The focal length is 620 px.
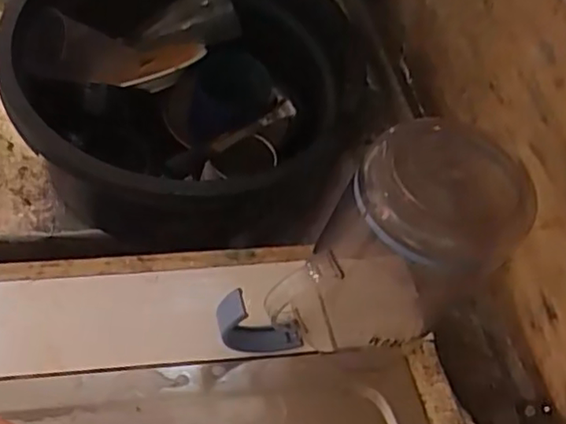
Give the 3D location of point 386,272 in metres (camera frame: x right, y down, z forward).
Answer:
(0.094, 0.060, 0.629)

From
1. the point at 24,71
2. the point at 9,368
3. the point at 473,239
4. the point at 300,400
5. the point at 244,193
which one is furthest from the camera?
the point at 24,71

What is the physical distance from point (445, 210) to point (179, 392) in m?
0.256

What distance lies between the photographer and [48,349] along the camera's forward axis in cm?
50.0

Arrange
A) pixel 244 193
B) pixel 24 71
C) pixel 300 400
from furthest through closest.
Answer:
pixel 24 71
pixel 244 193
pixel 300 400

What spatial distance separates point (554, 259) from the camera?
536 millimetres

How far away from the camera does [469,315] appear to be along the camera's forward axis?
2.106 feet

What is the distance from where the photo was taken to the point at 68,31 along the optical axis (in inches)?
29.10

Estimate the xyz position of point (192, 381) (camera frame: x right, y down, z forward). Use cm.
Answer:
(-7.9, 14.6, 52.1)

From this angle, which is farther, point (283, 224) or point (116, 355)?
point (283, 224)

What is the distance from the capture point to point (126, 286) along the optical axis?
55.8cm

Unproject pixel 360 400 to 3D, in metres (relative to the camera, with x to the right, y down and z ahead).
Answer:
(0.063, 0.164, 0.550)

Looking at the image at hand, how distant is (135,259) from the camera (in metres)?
0.572

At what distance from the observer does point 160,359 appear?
52.2 cm

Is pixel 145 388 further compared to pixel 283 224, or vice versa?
pixel 283 224

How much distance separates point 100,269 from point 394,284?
28.3 cm

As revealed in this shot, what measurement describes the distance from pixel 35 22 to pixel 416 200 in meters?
0.530

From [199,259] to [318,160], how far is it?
19.8 centimetres

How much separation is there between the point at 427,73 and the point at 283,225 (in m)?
0.244

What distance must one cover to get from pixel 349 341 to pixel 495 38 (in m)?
0.287

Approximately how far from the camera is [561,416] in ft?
1.735

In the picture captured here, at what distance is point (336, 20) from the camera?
86.0 cm
